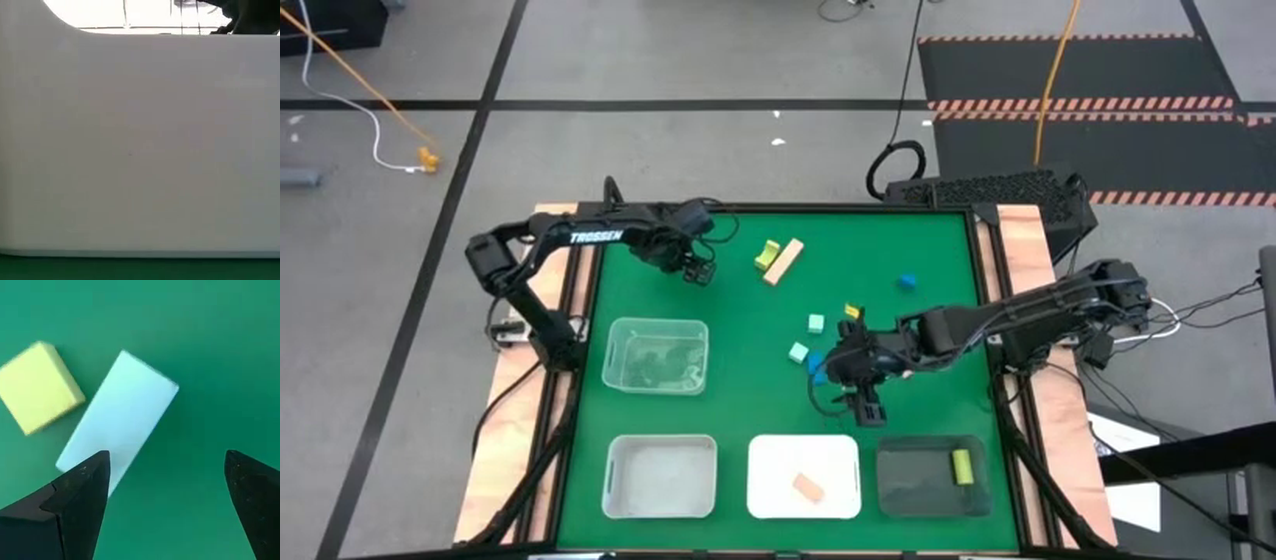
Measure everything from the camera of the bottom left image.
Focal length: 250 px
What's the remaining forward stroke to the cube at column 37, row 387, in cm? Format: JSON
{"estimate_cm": 0.8}
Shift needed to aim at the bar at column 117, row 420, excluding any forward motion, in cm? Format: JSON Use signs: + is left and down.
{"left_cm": 2.1, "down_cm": -2.0}
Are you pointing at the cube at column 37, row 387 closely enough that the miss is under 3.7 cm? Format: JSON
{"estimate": false}
